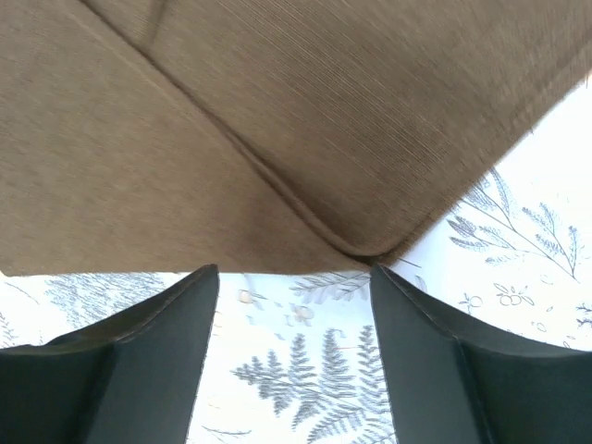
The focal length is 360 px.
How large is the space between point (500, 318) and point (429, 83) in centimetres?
11.2

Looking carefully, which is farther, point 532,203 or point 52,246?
point 52,246

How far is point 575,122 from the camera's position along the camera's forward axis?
14.0cm

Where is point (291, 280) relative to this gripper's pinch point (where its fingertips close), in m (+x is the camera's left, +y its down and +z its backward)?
(0.001, 0.009, -0.040)

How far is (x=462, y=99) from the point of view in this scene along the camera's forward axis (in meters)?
0.145

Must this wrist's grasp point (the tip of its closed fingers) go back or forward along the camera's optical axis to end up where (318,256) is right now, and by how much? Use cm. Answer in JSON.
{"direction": "forward", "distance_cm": 2.9}

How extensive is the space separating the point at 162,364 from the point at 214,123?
0.390 feet

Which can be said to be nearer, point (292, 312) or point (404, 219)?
point (404, 219)

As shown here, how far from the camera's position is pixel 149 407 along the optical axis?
82 millimetres

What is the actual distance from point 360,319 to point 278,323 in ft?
0.146

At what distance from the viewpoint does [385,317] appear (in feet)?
0.408

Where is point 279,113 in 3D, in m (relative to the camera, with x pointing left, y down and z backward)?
(0.007, -0.051, -0.165)

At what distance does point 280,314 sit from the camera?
0.197 m

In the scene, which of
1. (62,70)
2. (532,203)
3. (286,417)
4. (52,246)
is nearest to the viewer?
(532,203)

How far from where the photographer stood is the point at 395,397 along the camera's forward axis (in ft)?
0.368

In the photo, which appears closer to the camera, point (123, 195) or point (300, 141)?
point (300, 141)

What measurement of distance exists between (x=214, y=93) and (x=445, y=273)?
0.448 feet

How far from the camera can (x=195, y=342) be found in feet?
0.386

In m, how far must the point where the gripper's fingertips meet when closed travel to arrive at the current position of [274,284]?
0.046

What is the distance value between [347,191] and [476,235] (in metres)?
0.061

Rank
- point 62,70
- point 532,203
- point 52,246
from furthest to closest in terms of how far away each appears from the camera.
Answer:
point 52,246 → point 62,70 → point 532,203

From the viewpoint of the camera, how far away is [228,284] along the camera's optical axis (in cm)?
20.0

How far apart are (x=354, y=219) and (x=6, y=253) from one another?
0.192 metres

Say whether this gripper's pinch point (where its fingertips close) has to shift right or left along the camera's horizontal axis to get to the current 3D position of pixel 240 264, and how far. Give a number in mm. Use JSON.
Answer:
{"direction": "left", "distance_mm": 28}

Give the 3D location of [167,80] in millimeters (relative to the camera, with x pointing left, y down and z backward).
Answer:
(61, -69, -171)

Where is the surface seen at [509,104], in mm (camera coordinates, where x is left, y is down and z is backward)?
(-84, -48, -142)

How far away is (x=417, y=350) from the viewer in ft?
0.301
